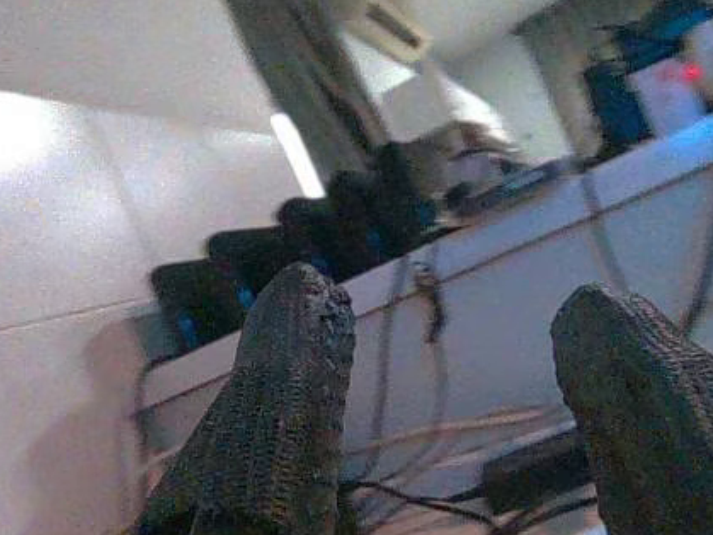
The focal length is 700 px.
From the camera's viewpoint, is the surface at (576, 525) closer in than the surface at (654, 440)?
No.
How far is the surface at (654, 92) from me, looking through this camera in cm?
About 59.8 cm.
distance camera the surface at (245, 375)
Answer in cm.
About 7.6 cm.
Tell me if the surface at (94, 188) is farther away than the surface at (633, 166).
Yes.
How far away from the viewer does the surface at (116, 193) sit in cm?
About 93.1 cm.
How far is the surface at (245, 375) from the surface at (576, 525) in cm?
About 48.8 cm.
